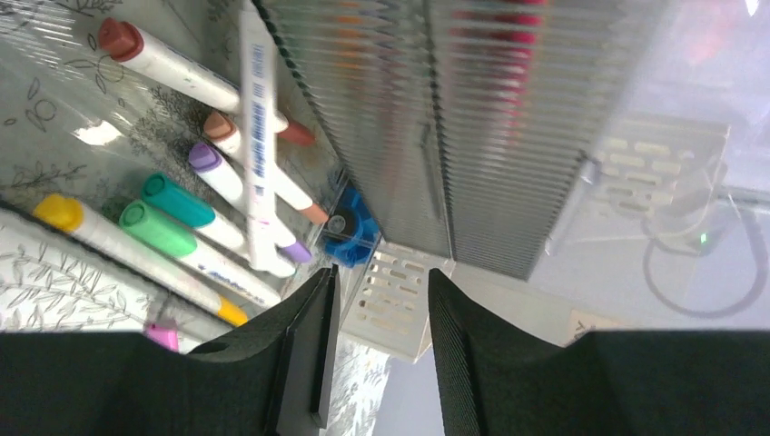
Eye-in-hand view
How far do the fingertips need to slide left or right to match up with the purple marker at pixel 212,168? Answer: 70 millimetres left
Tell me the along-axis distance from the gripper's tips to the purple marker at pixel 212,168. Answer: approximately 40 millimetres
